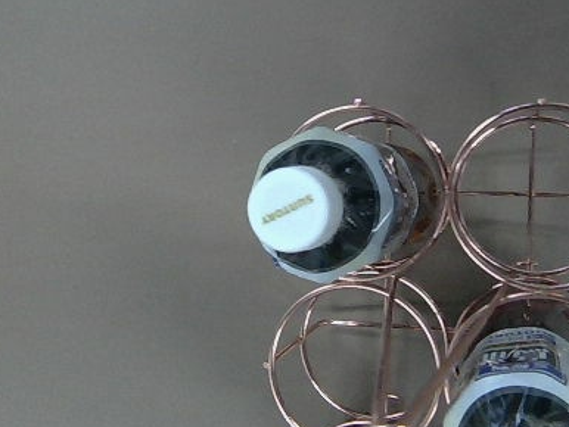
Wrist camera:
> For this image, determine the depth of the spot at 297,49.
45.4 cm
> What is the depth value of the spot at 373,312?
44.9 cm
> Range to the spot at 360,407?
45.1 cm
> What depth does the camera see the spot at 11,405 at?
48.1 cm
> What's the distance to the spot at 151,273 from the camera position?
46.8 cm
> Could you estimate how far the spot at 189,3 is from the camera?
46.3 cm
